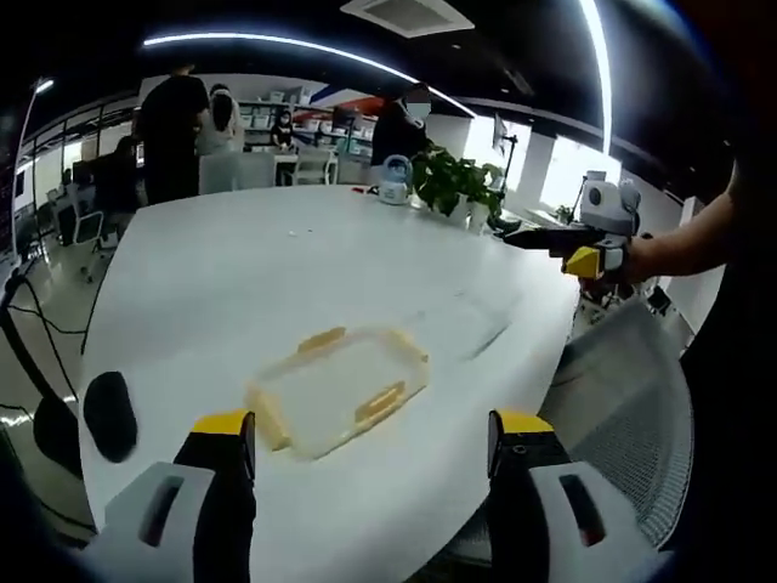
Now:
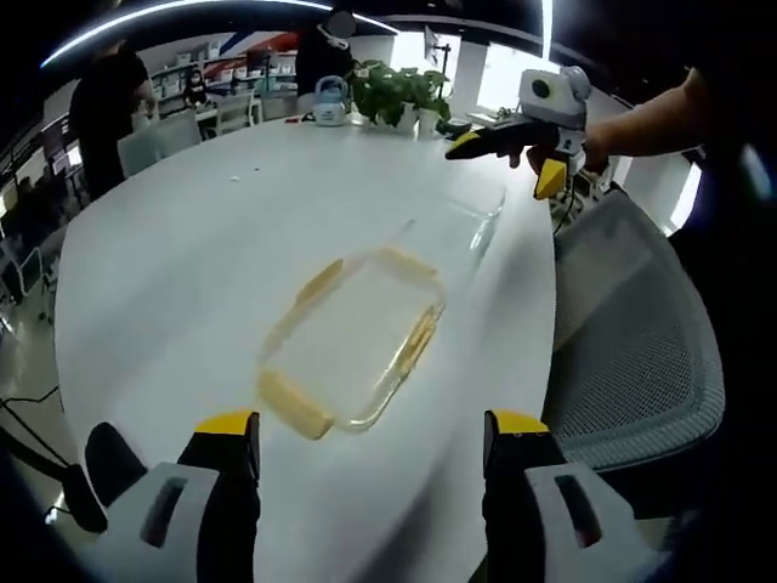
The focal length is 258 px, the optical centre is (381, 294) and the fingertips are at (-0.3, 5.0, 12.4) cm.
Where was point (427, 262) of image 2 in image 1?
[422, 349]
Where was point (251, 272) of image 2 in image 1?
[275, 315]
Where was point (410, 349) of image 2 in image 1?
[369, 410]
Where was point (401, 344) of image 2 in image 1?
[361, 403]
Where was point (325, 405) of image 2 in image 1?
[288, 427]
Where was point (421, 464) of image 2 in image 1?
[365, 500]
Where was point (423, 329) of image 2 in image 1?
[386, 398]
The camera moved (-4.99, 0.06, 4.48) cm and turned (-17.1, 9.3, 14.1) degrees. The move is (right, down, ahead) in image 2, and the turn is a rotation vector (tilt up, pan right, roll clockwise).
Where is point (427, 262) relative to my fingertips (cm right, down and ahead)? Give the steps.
Match in image 1: (422, 349)
Lens distortion: small
Corrected for the turn = (422, 349) rotated by (17.1, -9.3, -14.1) degrees = (382, 265)
Shift in x = 382 - 427 = -45 px
Pixels from centre = 382 - 381 = 1 px
Depth = (focal length × move right - pixels from centre × move ahead) / shift = (258 × (-4.99) - 1 × 4.48) / (-45) = (-1287.42 - 4.48) / (-45) = -1291.9 / (-45) = 28.7 cm
Right of the camera = (x - centre x) × depth / focal length = (427 - 381) × 28.7 / 258 = 5.1 cm
Down from the camera = (y - centre y) × depth / focal length = (262 - 294) × 28.7 / 258 = -3.6 cm
From the fingertips = (right, down, depth) - fingertips = (5.1, -3.6, 28.7) - (-0.3, 5.0, 12.4) = (5.4, -8.6, 16.3) cm
Would the fingertips close on that exact spot? no
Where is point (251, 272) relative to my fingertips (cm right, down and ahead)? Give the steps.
Match in image 1: (275, 315)
Lens distortion: too large to triangulate
Estimated depth ≈ 25.2 cm
Right of the camera ≈ -14.0 cm
Down from the camera ≈ -2.3 cm
From the fingertips = (right, down, depth) - fingertips = (-14.0, -2.3, 25.2) - (-0.3, 5.0, 12.4) = (-13.7, -7.3, 12.8) cm
Would the fingertips close on that exact spot? no
